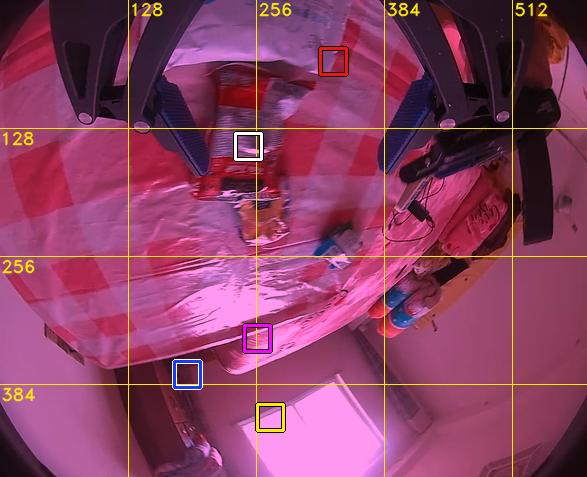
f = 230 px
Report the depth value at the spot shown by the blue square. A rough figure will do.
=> Approximately 189 centimetres
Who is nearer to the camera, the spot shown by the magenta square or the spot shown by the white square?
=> The spot shown by the white square
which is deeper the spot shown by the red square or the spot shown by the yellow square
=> The spot shown by the yellow square
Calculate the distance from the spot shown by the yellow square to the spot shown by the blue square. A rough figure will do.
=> Approximately 105 centimetres
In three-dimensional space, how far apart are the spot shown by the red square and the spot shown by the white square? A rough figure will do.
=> Approximately 10 centimetres
